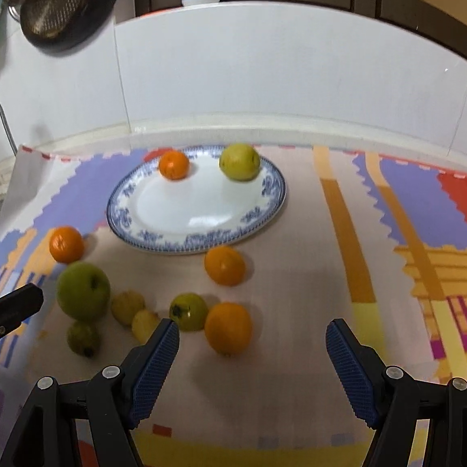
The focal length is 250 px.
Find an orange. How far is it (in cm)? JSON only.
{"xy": [228, 328], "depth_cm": 15.1}
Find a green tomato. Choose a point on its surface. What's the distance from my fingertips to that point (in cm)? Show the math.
Where the fingertips would meet: pixel (254, 322), depth ~ 12.9 cm
Green tomato: pixel (188, 311), depth ~ 16.1 cm
Ahead = object depth - fingertip depth = 16.1 - 12.9 = 3.2 cm
Right of the fingertips ~ -4.4 cm
Down from the fingertips ~ 0.3 cm
Straight-line distance = sqrt(ahead**2 + right**2 + down**2) = sqrt(3.2**2 + (-4.4)**2 + 0.3**2) = 5.4 cm
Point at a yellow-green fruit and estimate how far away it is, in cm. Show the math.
Position in the image: (240, 162)
Opposite edges: (218, 162), (260, 162)
Span in the image = 260 - 218 = 42 px
Actual span ~ 5.0 cm
Depth = focal length * actual span / span in the image = 250 * 5.0 / 42 = 29.8 cm
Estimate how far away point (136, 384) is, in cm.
6.6
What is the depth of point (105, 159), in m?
0.36
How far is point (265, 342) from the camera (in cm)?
17.1
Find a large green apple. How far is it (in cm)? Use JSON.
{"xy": [83, 291], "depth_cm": 15.8}
